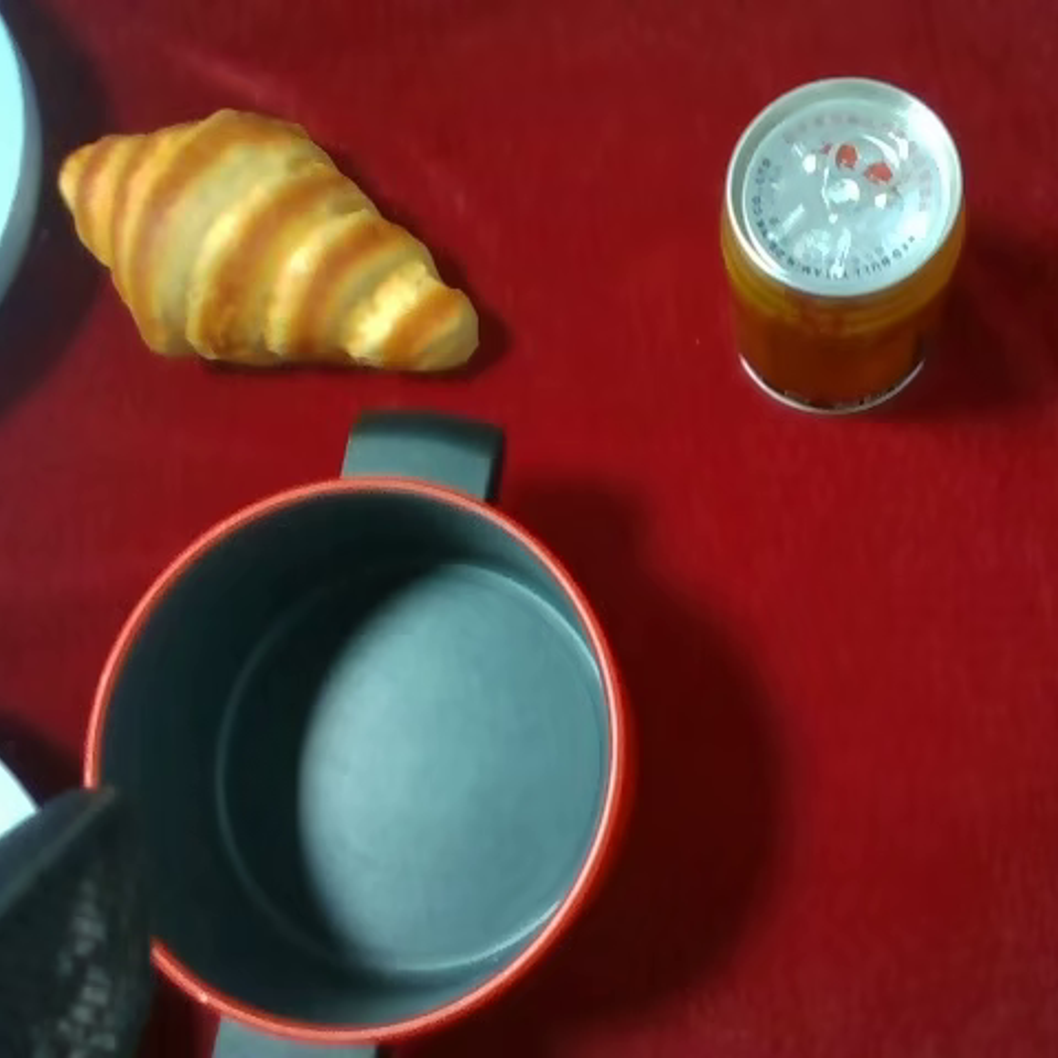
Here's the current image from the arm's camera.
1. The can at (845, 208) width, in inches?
about 2.4 inches
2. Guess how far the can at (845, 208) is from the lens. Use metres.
about 0.352 metres
